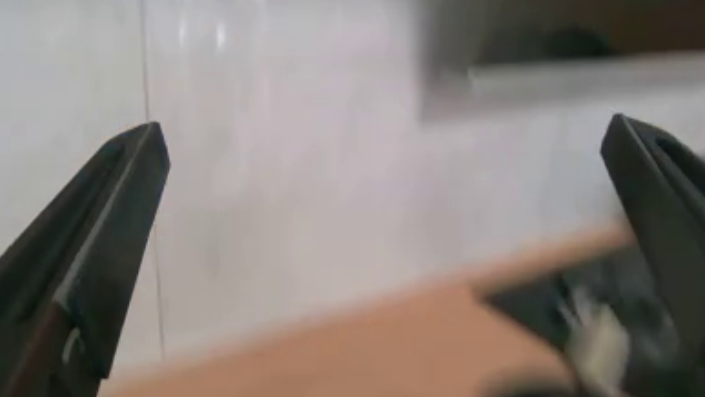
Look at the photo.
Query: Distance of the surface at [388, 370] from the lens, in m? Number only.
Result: 0.824
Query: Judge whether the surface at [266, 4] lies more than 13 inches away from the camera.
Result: yes
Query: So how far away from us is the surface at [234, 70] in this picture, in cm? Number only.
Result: 75.2
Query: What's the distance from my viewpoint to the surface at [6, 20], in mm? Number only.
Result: 591
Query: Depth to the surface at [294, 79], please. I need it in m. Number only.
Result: 0.799
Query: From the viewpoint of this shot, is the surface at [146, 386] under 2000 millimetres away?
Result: yes
